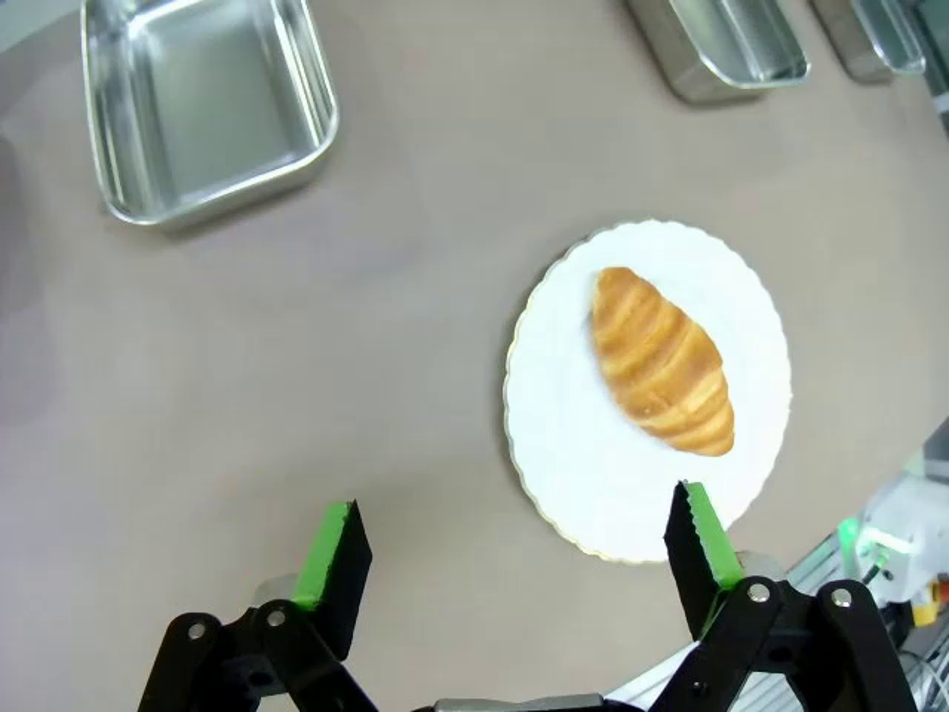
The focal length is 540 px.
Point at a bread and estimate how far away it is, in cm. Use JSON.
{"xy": [660, 362], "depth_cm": 29.8}
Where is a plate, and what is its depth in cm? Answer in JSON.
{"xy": [571, 444], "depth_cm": 31.8}
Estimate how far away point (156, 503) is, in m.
0.270
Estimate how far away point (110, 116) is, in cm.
22.9
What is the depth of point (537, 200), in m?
0.323
